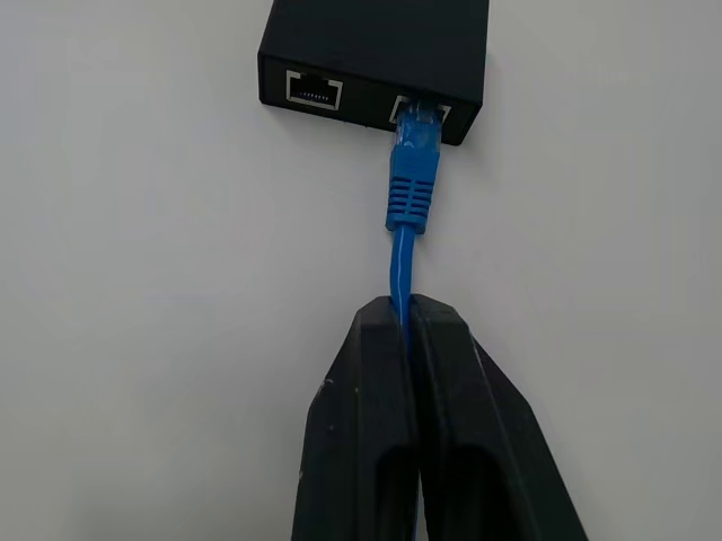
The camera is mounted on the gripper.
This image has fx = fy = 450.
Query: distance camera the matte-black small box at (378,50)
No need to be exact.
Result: 109 millimetres.
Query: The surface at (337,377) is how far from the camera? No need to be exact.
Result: 70 millimetres.
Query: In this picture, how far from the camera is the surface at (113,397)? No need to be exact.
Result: 98 millimetres.
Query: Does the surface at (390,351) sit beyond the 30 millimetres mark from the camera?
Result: Yes.
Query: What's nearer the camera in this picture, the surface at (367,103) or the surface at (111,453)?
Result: The surface at (111,453).
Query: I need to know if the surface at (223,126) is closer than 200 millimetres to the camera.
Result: Yes.
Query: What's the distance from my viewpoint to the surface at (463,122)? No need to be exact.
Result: 117 millimetres.
